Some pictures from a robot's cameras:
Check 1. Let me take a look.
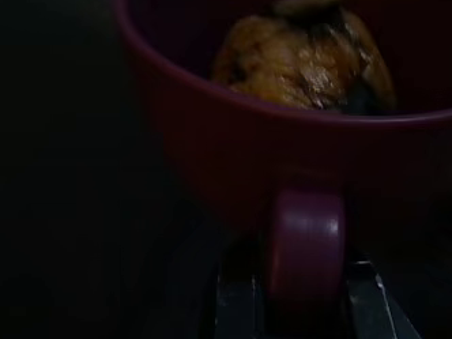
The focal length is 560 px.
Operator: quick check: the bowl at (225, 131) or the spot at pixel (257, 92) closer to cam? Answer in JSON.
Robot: {"value": "bowl at (225, 131)"}
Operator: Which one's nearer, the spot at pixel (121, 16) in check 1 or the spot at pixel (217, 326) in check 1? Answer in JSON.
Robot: {"value": "spot at pixel (217, 326) in check 1"}
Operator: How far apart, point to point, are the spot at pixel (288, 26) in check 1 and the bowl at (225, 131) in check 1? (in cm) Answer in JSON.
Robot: {"value_cm": 6.2}
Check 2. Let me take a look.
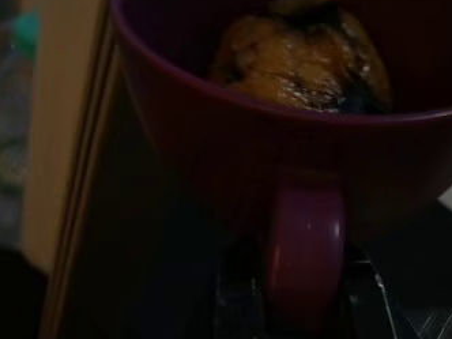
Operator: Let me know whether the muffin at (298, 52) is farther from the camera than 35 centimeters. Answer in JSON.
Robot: {"value": false}
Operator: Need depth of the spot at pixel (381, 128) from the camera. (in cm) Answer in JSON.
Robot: {"value_cm": 8.4}
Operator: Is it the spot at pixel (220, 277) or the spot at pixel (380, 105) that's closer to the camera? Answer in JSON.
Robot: {"value": "spot at pixel (220, 277)"}
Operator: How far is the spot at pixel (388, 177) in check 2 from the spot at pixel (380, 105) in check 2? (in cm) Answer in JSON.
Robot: {"value_cm": 5.5}
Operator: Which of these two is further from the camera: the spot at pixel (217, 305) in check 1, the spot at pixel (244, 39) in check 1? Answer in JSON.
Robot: {"value": "spot at pixel (244, 39) in check 1"}
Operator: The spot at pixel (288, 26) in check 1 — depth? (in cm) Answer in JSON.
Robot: {"value_cm": 14.6}
